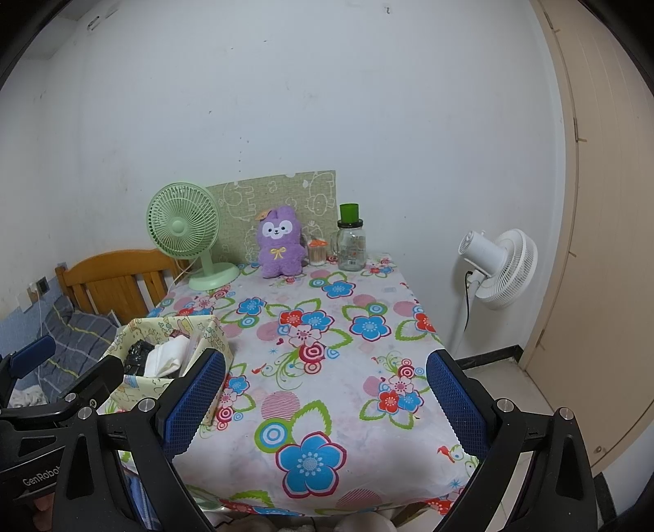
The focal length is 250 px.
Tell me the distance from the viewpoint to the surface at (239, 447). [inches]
10.4 in

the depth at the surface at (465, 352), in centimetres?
110.8 cm

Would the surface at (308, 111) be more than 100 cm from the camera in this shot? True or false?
false

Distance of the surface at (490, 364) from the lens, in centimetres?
117.0 cm

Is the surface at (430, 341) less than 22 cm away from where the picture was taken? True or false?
false

